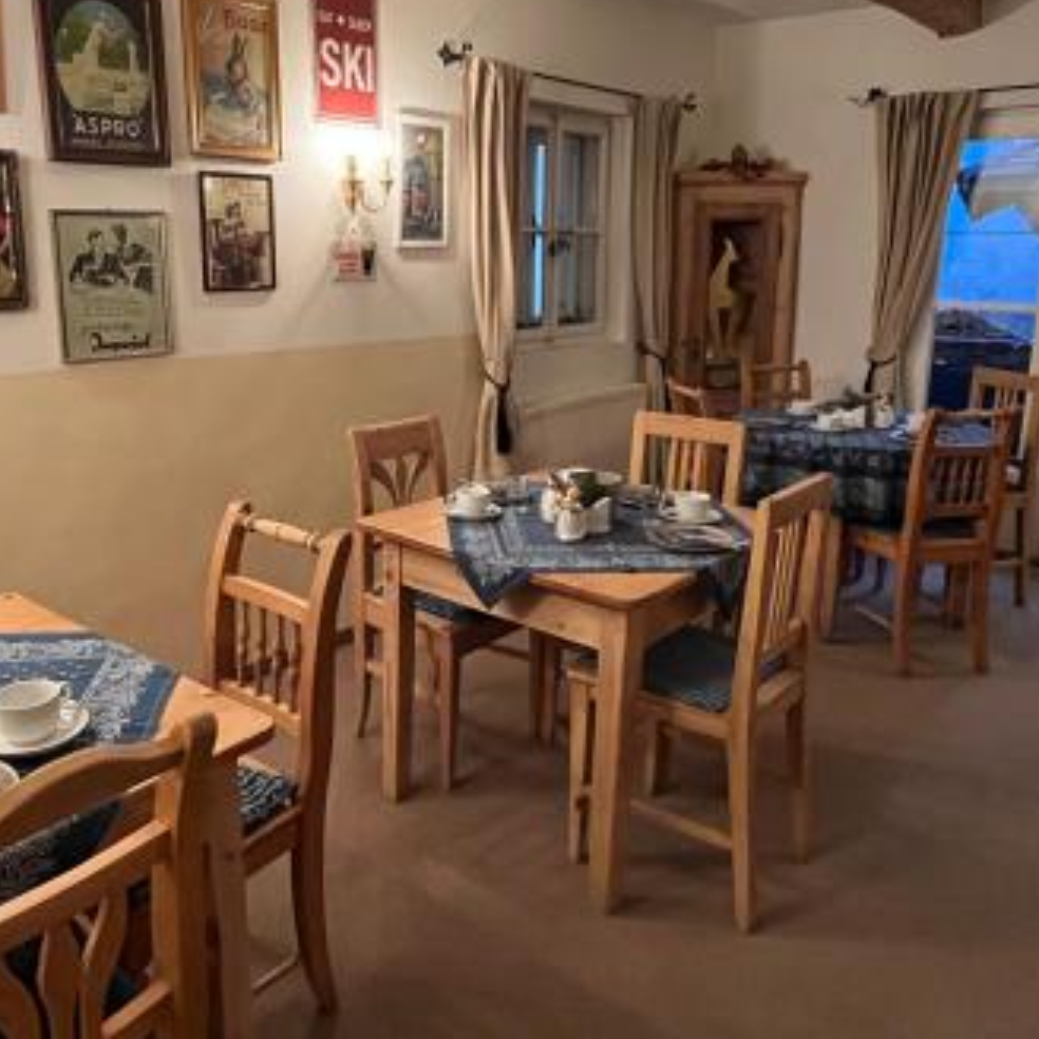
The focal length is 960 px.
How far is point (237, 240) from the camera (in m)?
2.990
